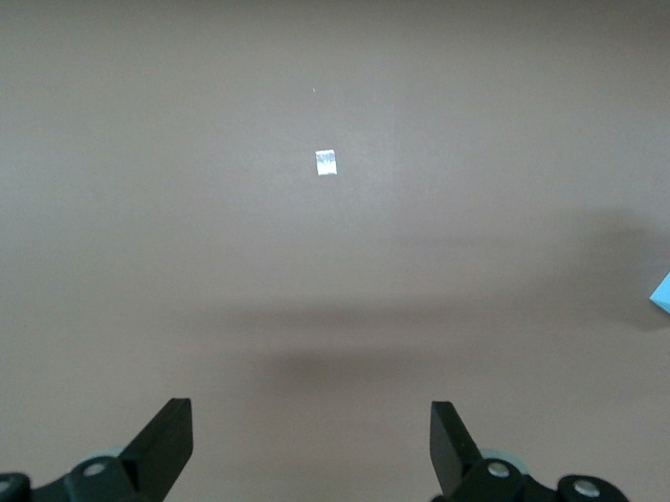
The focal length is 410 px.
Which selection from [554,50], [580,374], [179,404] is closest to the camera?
[179,404]

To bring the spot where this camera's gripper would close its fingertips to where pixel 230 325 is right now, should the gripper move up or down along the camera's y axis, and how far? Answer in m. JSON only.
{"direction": "down", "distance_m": 0.032}

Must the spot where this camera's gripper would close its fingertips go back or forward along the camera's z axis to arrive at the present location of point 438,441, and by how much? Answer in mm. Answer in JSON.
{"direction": "back", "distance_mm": 27}

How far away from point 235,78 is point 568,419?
2.088 ft

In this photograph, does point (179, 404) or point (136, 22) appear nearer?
point (179, 404)

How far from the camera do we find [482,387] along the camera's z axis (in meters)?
0.549

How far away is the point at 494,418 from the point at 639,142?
0.409 meters

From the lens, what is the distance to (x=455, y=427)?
0.127 metres

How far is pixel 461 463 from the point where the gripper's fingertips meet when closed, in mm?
68

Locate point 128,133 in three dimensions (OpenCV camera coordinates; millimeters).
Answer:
(-271, -158, 520)

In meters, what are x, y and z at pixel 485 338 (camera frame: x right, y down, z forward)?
(0.197, 0.111, 0.542)

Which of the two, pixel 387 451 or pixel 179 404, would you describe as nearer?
pixel 179 404

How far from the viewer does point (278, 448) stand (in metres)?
0.560

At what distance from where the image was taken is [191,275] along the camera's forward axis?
53.7 centimetres

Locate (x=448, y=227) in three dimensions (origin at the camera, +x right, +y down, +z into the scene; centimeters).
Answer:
(14.4, -3.7, 52.8)

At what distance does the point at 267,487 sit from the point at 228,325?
0.238 meters

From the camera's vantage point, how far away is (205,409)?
21.83 inches

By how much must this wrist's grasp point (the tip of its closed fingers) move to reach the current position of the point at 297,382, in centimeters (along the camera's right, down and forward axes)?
(-4.5, 11.0, 38.6)

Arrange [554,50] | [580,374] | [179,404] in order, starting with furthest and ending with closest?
[580,374] → [554,50] → [179,404]

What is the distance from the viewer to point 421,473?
562 mm

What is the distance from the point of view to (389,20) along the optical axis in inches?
19.84

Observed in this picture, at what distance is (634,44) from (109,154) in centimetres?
68.2

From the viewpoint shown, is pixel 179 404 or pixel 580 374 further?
pixel 580 374

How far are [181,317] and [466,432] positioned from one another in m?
0.487

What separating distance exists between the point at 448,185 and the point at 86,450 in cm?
61.4

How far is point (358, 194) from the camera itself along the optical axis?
525 mm

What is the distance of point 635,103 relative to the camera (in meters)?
0.511
